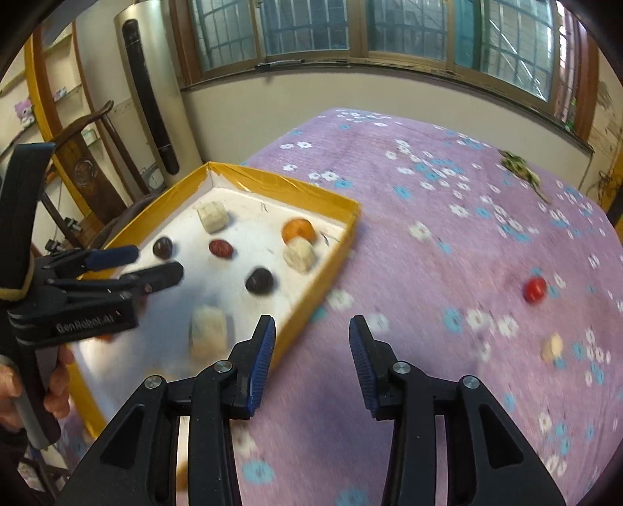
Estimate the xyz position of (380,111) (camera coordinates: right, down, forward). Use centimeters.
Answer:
(36.3, -75.9, 102.2)

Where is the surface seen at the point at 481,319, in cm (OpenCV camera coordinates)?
(15.6, 5.4, 17.3)

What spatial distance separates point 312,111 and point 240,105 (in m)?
0.533

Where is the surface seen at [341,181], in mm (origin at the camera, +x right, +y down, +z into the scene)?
(45, -111, 325)

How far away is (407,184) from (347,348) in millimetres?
249

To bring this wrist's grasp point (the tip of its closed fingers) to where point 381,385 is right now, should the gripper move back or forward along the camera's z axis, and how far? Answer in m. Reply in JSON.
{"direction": "back", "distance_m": 0.058}

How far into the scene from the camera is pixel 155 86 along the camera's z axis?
1.035 m

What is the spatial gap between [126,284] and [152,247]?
0.573ft

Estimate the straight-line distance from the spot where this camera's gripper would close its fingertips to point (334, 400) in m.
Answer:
0.071

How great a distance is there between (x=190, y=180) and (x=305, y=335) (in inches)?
9.88

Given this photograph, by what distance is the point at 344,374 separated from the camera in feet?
0.538

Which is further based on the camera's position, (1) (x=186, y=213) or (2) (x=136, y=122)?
(2) (x=136, y=122)

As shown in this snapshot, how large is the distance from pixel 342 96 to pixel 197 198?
1120 mm

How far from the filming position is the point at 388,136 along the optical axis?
0.401m

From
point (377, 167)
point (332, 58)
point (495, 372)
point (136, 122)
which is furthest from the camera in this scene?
point (136, 122)

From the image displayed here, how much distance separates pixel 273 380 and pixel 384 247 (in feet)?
0.547

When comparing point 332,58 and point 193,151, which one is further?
point 193,151

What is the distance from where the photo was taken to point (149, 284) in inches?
4.98

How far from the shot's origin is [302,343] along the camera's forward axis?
0.601ft

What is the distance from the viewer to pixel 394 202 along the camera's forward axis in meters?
0.284

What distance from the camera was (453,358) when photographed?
15.8 centimetres

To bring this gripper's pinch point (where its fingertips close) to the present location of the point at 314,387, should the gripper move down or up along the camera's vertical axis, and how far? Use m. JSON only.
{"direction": "down", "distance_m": 0.058}

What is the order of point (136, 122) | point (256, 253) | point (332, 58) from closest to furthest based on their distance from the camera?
point (256, 253)
point (332, 58)
point (136, 122)

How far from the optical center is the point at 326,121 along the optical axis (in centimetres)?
48.9

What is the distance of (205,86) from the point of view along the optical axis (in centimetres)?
128.2

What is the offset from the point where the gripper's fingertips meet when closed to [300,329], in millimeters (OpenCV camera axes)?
(-9, 19, 56)

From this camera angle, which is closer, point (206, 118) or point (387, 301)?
point (387, 301)
